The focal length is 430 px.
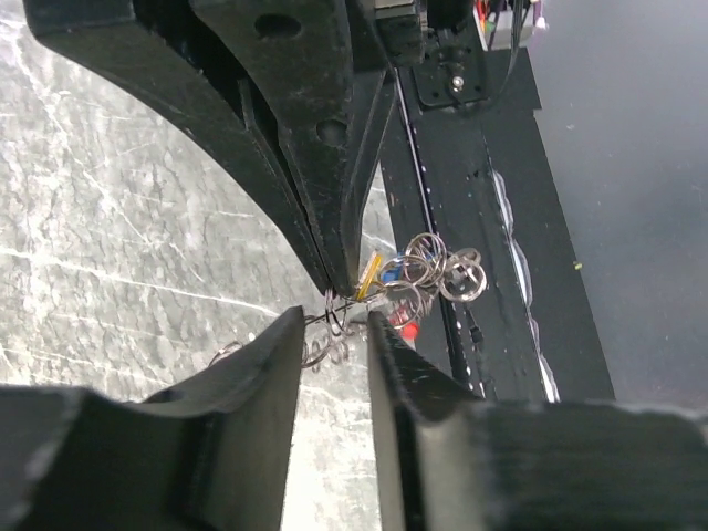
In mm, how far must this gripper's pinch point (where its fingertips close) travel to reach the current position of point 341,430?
233

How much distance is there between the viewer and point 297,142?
101 millimetres

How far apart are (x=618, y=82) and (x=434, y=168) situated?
201 mm

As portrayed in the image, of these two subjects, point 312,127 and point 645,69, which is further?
point 645,69

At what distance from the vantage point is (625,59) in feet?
1.353

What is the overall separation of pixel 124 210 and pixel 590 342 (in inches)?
16.49

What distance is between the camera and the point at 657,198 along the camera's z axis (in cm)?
38.8

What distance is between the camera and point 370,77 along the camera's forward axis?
0.426ft

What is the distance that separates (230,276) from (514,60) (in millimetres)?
332

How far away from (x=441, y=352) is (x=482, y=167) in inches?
6.66

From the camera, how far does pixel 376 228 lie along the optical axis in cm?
38.2

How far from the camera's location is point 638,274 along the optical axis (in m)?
0.375

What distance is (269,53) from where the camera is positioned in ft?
0.246

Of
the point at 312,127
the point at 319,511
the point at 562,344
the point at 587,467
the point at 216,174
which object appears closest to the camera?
the point at 587,467

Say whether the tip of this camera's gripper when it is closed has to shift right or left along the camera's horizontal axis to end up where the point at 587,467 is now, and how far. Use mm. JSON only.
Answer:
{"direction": "right", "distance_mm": 23}

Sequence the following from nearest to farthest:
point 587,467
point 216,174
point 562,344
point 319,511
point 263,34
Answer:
1. point 587,467
2. point 263,34
3. point 319,511
4. point 562,344
5. point 216,174

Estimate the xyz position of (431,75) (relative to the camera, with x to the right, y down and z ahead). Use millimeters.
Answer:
(74, -179, 400)

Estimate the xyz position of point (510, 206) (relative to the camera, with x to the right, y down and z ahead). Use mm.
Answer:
(140, -55, 383)

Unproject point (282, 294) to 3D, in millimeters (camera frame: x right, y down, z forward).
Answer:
(-60, 23, 370)

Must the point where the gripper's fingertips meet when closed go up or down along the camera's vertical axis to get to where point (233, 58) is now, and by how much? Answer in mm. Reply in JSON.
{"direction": "up", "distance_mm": 62}

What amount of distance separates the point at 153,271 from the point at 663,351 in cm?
44.1

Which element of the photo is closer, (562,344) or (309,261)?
(309,261)

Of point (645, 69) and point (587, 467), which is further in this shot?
point (645, 69)

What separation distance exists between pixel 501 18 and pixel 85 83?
0.402 m

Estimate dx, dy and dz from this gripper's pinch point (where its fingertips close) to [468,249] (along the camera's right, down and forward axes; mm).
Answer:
(102, -33, 210)

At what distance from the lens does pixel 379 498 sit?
0.254 ft

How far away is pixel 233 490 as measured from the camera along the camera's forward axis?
6.6cm
